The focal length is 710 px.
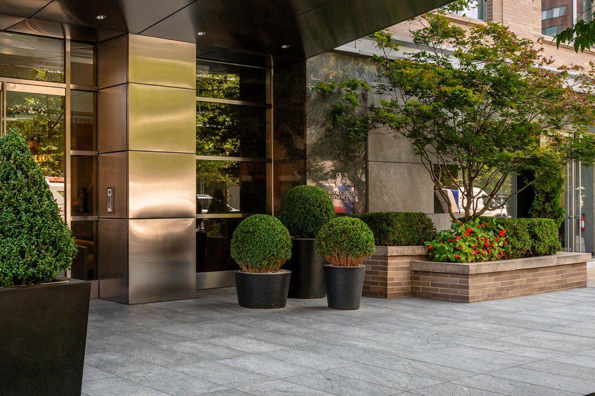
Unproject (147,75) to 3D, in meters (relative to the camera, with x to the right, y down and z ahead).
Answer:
(-2.38, -1.94, 11.05)

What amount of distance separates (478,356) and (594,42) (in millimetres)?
3214

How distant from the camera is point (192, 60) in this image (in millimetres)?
11698

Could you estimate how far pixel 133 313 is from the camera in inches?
388

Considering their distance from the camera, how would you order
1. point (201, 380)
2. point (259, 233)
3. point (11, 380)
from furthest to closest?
point (259, 233) → point (201, 380) → point (11, 380)

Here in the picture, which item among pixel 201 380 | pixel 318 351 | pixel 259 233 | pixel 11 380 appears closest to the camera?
pixel 11 380

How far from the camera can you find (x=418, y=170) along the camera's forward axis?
15.0m

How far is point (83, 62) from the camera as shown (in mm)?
11203

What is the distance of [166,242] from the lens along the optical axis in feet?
36.8

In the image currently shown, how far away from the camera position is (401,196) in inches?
577

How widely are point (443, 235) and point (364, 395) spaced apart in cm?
690

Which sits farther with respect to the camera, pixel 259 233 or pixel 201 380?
pixel 259 233

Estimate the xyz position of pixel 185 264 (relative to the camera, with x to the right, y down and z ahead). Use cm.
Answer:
(-182, 108, 1144)

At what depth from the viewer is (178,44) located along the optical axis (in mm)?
11511

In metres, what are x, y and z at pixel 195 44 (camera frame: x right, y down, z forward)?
(-1.71, -2.58, 11.81)

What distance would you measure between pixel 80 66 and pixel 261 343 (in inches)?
231

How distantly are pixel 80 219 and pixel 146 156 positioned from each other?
4.93ft

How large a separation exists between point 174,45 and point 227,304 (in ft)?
14.0

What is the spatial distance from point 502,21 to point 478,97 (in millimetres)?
5893

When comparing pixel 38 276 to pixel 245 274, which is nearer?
pixel 38 276

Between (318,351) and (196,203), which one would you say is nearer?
(318,351)

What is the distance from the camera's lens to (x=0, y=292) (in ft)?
10.7

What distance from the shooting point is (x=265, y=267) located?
33.7 ft
